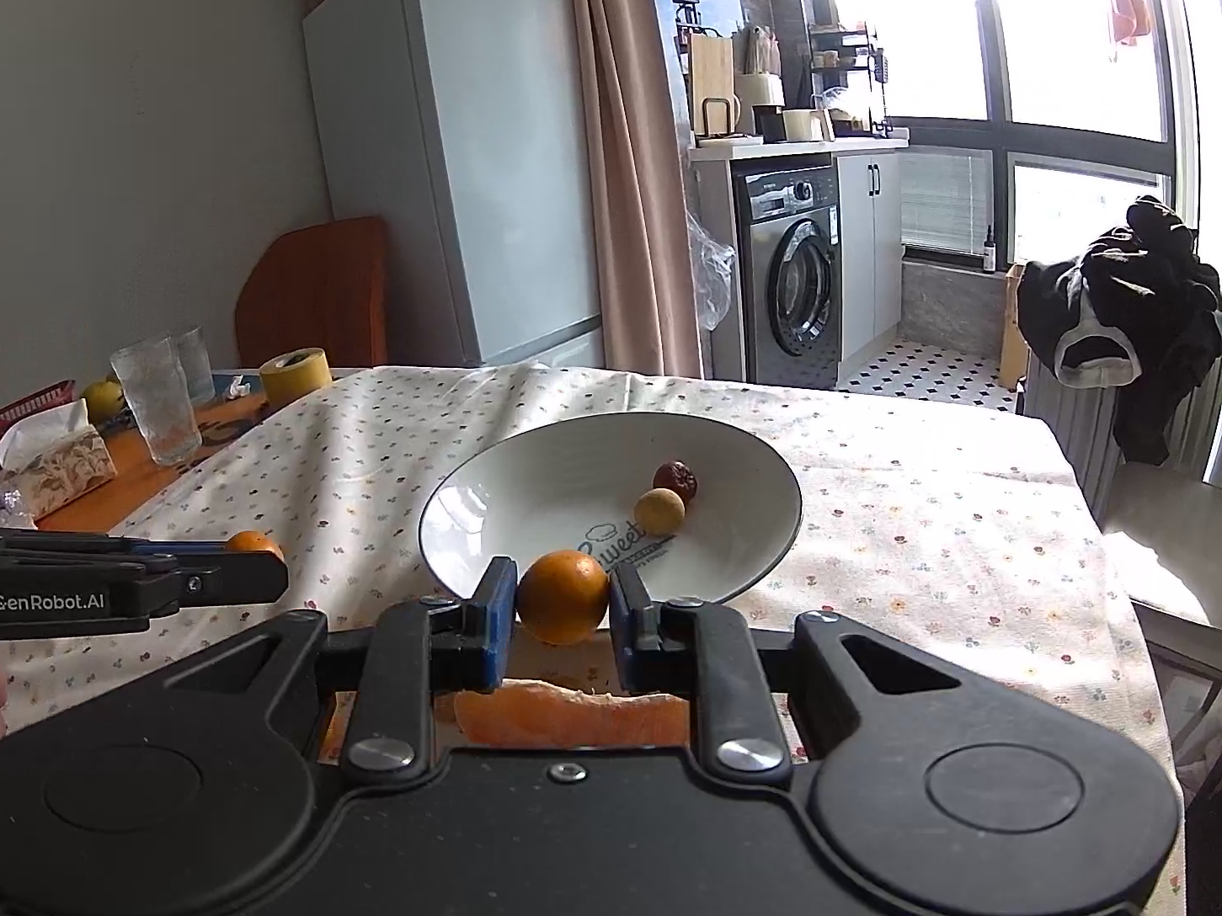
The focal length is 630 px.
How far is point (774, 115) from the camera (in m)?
1.820
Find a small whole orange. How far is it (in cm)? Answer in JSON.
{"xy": [564, 590], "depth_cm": 12.1}
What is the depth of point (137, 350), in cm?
53.2
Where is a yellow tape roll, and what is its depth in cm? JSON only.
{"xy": [297, 374], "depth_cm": 63.4}
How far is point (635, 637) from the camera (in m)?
0.095
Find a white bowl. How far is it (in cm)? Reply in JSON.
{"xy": [564, 484], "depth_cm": 40.2}
